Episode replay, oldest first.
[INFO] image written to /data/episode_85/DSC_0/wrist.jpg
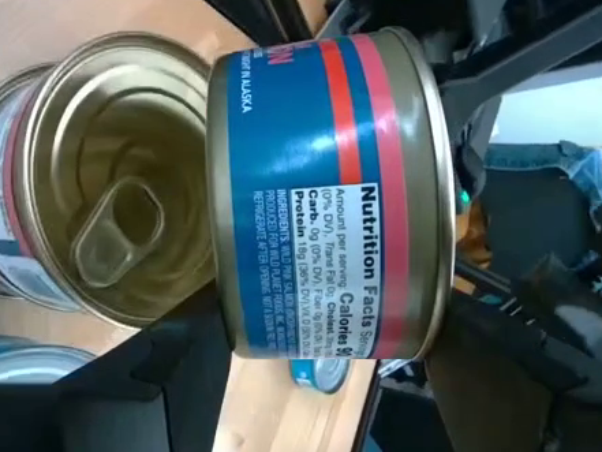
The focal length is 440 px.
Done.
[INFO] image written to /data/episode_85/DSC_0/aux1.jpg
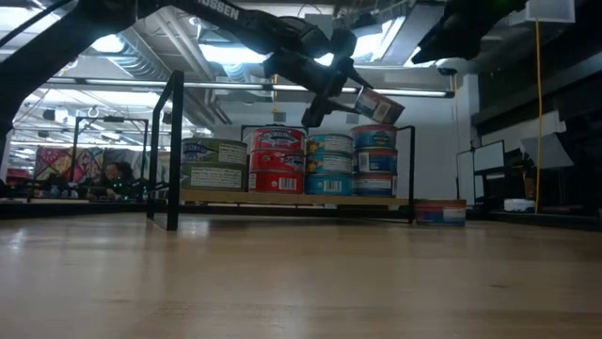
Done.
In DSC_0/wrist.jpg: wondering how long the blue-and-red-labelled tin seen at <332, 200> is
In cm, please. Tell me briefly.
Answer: In real life, the blue-and-red-labelled tin seen at <332, 200> is about 6.7 cm long.
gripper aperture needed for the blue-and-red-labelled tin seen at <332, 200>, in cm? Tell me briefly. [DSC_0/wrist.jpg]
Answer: Edge to edge, the blue-and-red-labelled tin seen at <332, 200> spans 4.4 cm.
